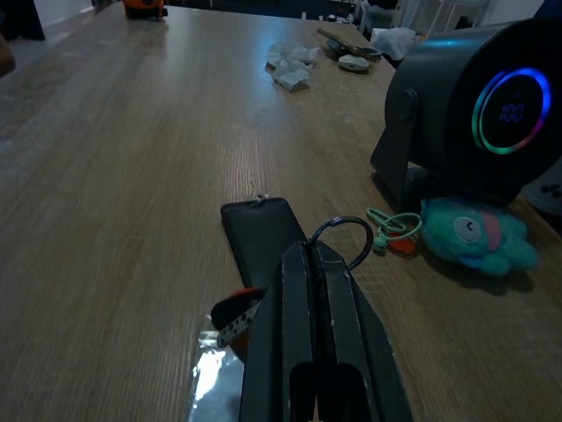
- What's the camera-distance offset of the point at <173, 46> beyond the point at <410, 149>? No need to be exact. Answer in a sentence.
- With the point at <410, 149> set to zero depth, the point at <173, 46> sits at 35 cm.
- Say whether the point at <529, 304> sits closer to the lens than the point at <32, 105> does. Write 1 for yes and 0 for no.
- 1
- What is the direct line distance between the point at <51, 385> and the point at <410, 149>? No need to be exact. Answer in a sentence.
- Measured in 3D, the distance from the point at <51, 385> to the point at <410, 149> is 32 cm.
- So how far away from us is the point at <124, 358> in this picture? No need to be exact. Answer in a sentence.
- The point at <124, 358> appears at a camera distance of 21 cm.
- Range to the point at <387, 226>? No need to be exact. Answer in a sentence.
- From the viewpoint of this photo, the point at <387, 226> is 32 cm away.
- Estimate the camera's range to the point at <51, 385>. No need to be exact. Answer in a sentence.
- Measured from the camera, the point at <51, 385> is 20 cm away.
